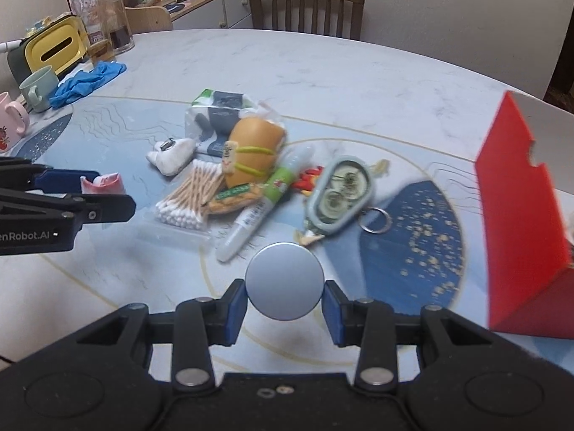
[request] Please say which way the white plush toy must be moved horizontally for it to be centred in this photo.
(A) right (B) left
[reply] (A)
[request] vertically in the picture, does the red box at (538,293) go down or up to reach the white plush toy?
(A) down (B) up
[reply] (B)
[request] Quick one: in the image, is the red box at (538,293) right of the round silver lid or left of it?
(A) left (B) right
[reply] (B)
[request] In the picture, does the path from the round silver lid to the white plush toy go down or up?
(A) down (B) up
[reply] (B)
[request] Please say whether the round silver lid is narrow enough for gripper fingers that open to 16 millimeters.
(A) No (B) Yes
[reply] (A)
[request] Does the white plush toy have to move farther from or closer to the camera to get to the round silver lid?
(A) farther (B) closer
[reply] (B)
